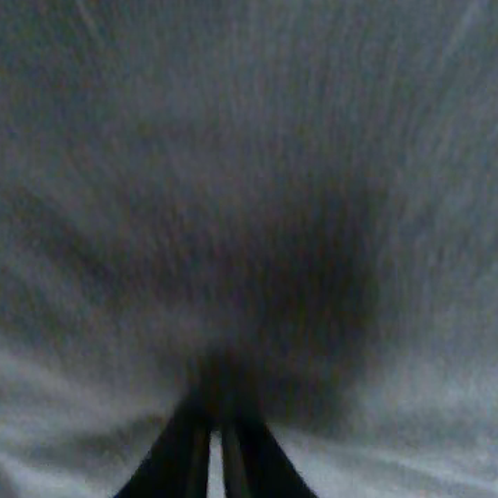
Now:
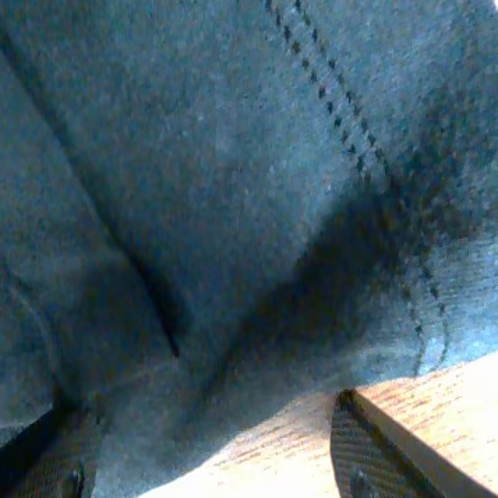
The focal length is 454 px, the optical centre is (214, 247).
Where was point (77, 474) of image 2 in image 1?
on the gripper
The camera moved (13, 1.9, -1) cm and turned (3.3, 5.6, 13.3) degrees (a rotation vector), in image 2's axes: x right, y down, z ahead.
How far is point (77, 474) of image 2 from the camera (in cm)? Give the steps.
Match in image 1: it moves with the camera, so can't triangulate
Estimated depth ≈ 8.2 cm
